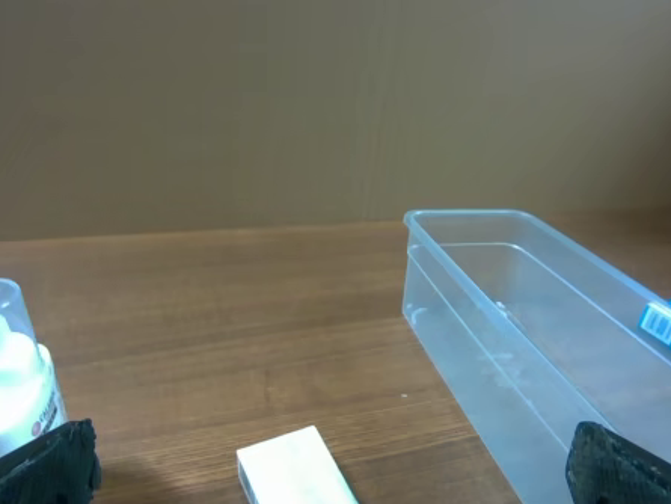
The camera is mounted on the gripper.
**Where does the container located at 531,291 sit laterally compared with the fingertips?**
7 in to the right to line up with the container located at 531,291.

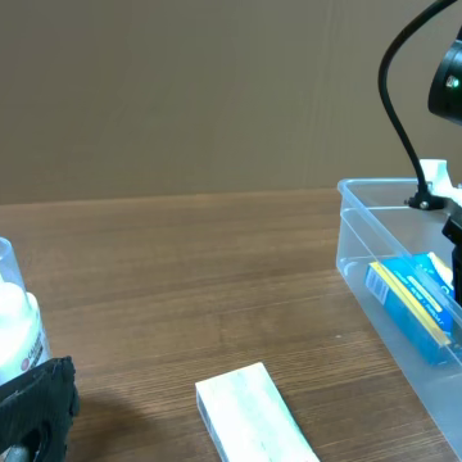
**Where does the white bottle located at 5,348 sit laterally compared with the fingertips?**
5 in to the left to line up with the white bottle located at 5,348.

